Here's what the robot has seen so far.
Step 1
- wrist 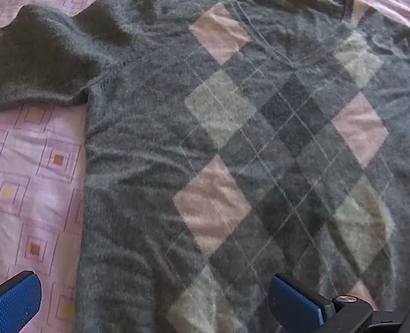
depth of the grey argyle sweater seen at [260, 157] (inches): 13.4
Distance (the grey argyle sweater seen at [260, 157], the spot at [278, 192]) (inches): 1.4
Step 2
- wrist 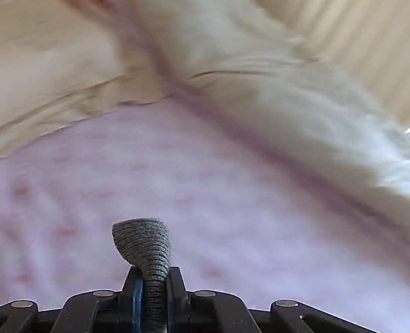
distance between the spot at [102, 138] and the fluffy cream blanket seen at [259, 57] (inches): 18.2
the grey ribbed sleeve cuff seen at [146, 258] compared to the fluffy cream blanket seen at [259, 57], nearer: grey ribbed sleeve cuff
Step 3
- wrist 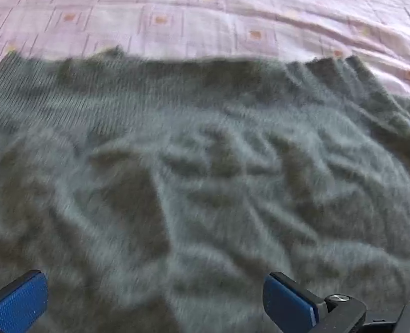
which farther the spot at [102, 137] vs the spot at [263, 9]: spot at [263, 9]
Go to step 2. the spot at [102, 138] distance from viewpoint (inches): 21.9
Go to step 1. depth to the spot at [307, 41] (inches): 15.8
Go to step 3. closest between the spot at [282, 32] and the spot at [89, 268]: spot at [89, 268]
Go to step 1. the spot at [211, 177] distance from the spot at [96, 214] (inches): 4.1
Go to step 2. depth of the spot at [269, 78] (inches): 30.7
